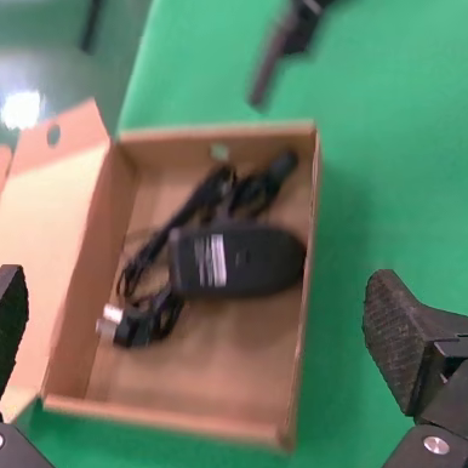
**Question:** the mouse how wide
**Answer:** Roughly 5.4 cm

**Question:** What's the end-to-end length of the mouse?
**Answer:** Roughly 9.7 cm

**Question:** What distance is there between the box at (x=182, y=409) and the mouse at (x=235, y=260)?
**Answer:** Roughly 11.6 cm

